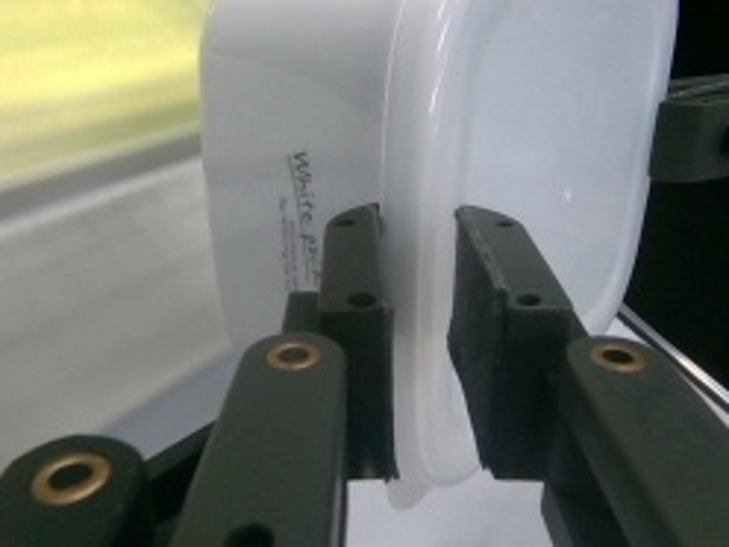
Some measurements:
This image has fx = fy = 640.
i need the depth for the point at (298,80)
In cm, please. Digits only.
14.1
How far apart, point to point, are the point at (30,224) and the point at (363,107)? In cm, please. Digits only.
32.5
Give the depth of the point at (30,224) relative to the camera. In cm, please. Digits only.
38.5
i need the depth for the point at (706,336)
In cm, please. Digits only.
64.6
